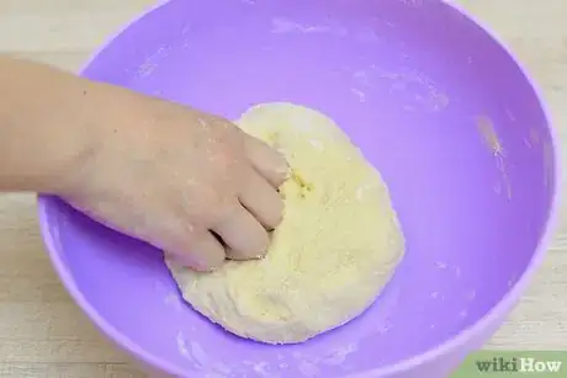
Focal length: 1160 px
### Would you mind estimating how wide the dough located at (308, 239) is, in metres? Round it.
About 0.13 metres, judging by the image.

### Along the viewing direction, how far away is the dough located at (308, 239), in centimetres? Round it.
I'd estimate 69 centimetres.

